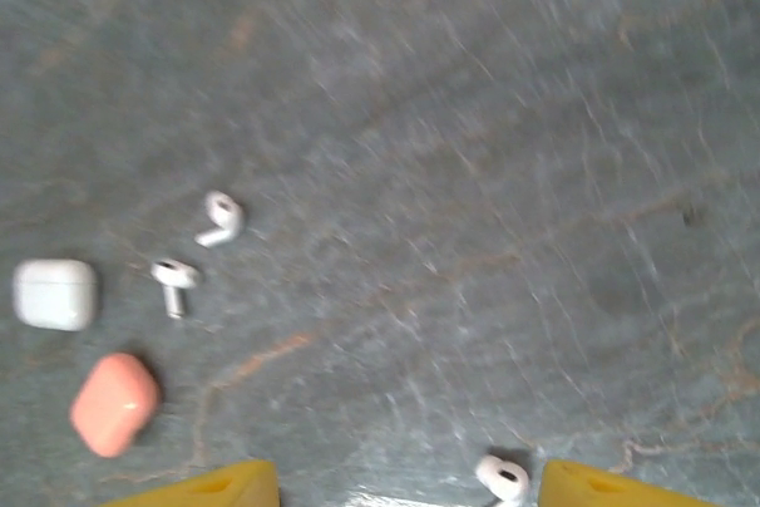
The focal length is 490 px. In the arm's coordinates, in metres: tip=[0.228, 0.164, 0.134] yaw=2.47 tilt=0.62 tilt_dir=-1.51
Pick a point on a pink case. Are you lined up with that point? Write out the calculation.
Pink case: at (116, 404)
Where the gripper would land if lowered vertically: (534, 379)
Error right in the picture ≈ -0.232 m
Error up in the picture ≈ -0.027 m
Picture right, in the arm's axes = (cos(yaw), sin(yaw)) = (cos(2.47), sin(2.47)) = (-0.783, 0.622)
Picture up, in the arm's axes = (-sin(yaw), cos(yaw)) = (-0.622, -0.783)
Move = error right * picture right + error up * picture up = -0.232 * (-0.783, 0.622) + (-0.027) * (-0.622, -0.783) = (0.198, -0.123) m
Goal = tip + move = (0.228, 0.164) + (0.198, -0.123) = (0.426, 0.041) m
Length of the move = sqrt(0.198^2 + (-0.123)^2) = 0.233 m
Lined up (within 0.02 m)? 0.233 >= 0.02, so no
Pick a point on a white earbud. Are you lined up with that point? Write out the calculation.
White earbud: at (227, 213)
Where the gripper would land if lowered vertically: (534, 379)
Error right in the picture ≈ -0.153 m
Error up in the picture ≈ 0.078 m
Picture right, in the arm's axes = (cos(yaw), sin(yaw)) = (cos(2.47), sin(2.47)) = (-0.783, 0.622)
Picture up, in the arm's axes = (-sin(yaw), cos(yaw)) = (-0.622, -0.783)
Move = error right * picture right + error up * picture up = -0.153 * (-0.783, 0.622) + 0.078 * (-0.622, -0.783) = (0.071, -0.156) m
Goal = tip + move = (0.228, 0.164) + (0.071, -0.156) = (0.299, 0.008) m
Length of the move = sqrt(0.071^2 + (-0.156)^2) = 0.171 m
Lined up (within 0.02 m)? 0.171 >= 0.02, so no
